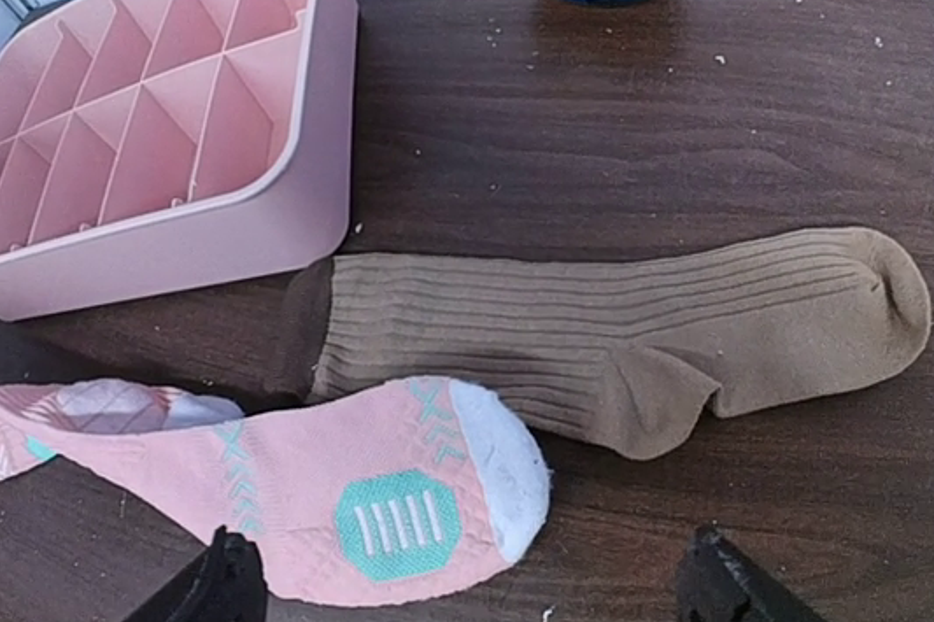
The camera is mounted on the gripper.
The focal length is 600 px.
Seen from the camera, to align the gripper with the sock at (610, 354), should I move the gripper right or left? right
A puck slides from the sock at (610, 354) horizontally toward the left border of the image. Will it go over the image's central vertical line? yes
